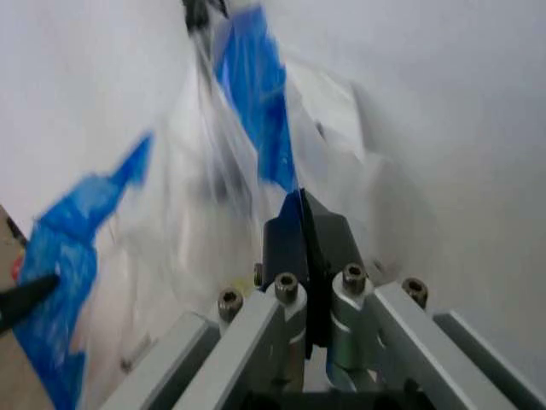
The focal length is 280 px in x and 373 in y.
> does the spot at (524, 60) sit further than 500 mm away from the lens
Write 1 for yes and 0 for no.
0
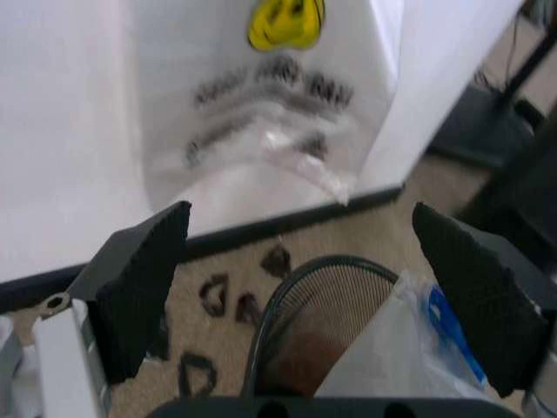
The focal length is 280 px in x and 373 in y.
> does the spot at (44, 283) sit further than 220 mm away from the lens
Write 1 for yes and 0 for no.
1
